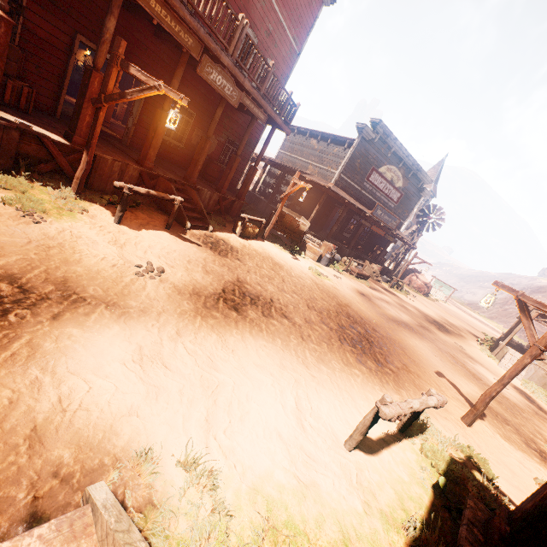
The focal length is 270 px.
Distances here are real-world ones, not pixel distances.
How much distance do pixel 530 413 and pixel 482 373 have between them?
6.06 ft

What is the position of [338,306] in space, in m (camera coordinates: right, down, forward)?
(2.24, 1.13, 9.39)

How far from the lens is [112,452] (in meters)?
2.22

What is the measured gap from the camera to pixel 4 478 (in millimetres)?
1796

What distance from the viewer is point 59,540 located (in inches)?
61.9

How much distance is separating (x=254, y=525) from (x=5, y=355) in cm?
263

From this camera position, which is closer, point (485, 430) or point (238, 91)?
point (485, 430)

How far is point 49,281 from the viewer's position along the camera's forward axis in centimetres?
356

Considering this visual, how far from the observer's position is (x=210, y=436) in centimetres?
280

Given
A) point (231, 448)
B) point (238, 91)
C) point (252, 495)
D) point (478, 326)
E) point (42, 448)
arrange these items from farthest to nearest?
point (478, 326), point (238, 91), point (231, 448), point (252, 495), point (42, 448)

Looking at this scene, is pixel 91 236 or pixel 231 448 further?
pixel 91 236

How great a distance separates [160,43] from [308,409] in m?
11.9

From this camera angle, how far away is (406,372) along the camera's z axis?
7.11 meters

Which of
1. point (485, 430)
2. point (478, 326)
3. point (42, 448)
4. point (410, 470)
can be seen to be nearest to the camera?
point (42, 448)

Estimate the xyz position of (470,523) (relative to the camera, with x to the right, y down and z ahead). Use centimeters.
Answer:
(152, 193, 211)

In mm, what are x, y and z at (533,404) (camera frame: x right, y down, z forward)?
(10579, 5333, 11117)

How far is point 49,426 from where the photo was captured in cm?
216

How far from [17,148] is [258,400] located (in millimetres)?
7074

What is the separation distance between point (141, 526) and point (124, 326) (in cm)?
218

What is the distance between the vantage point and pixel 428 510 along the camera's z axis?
3355 millimetres

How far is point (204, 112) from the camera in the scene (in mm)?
12242

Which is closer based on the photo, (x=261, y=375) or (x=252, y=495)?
(x=252, y=495)

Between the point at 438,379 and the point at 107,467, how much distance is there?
8570 millimetres
